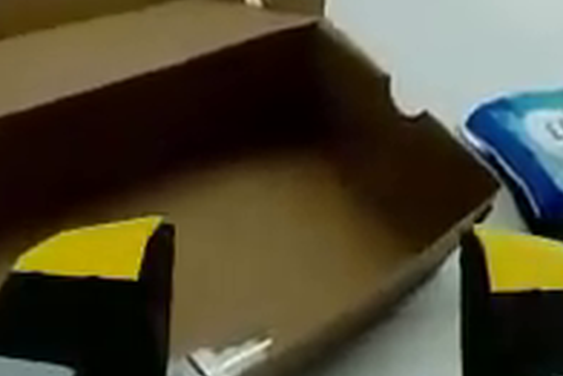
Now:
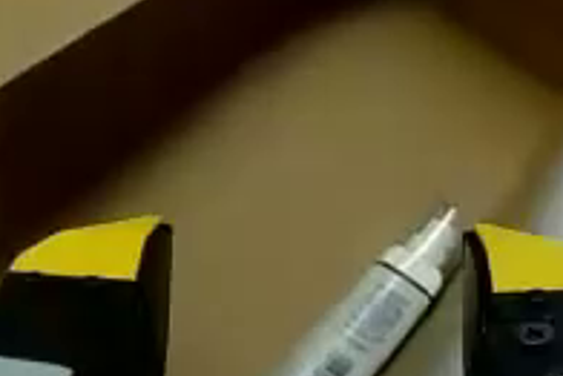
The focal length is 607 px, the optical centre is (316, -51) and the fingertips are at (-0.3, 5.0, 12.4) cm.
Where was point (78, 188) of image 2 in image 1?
out of view
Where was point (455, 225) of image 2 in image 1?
[266, 351]
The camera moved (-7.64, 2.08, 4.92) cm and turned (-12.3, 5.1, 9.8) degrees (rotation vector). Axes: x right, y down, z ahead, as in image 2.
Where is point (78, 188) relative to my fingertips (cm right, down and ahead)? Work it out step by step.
In image 1: out of view, so can't triangulate
Estimated depth ≈ 23.3 cm
Right of the camera ≈ -10.3 cm
Down from the camera ≈ 10.3 cm
From the fingertips = (right, down, depth) − fingertips = (-10.3, 10.3, 23.3) − (-0.3, 5.0, 12.4) = (-10.0, 5.3, 10.9) cm
Would closing now pinch that exact spot? no
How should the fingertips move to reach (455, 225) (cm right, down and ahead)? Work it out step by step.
In image 1: (266, 351)
Lens distortion: large, but it has little effect on this depth
Without the rotation = (266, 351) rotated by (12.3, -5.1, -9.8) degrees = (272, 193)
Parallax in x = 272 − 455 = -183 px
Pixels from centre = 272 − 316 = -44 px
Depth = (focal length × move right − pixels from centre × move ahead) ÷ parallax = (607 × (-7.64) − (-44) × 4.92) ÷ (-183) = (-4637.48 − (-216.48)) ÷ (-183) = -4421 ÷ (-183) = 24.2 cm
Right of the camera ≈ 6.1 cm
Down from the camera ≈ 12.1 cm
From the fingertips = (right, down, depth) − fingertips = (6.1, 12.1, 24.2) − (-0.3, 5.0, 12.4) = (6.4, 7.1, 11.8) cm
Would closing now pinch that exact spot? no
